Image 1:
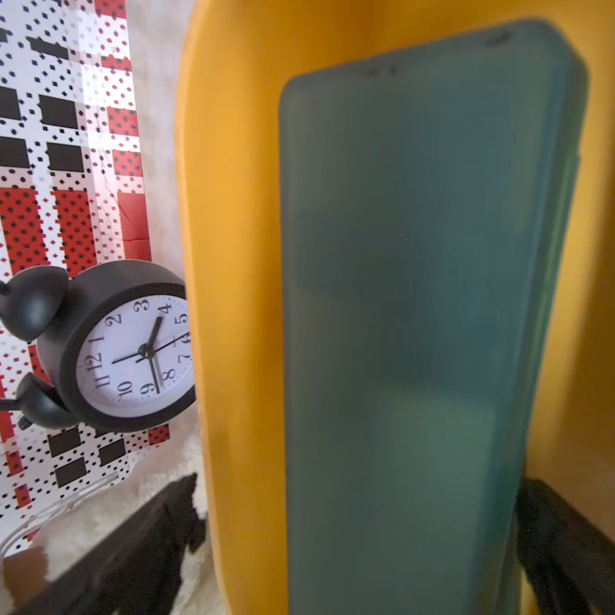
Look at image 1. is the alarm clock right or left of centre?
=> Left.
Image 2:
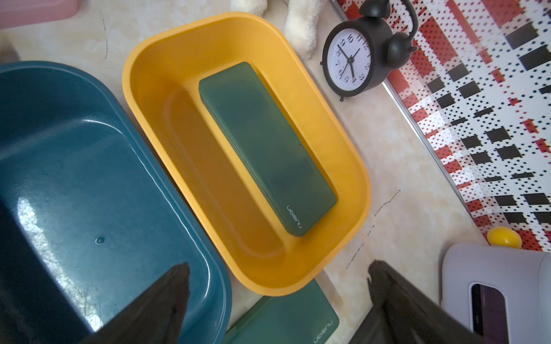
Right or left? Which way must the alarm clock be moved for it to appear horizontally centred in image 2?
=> Left.
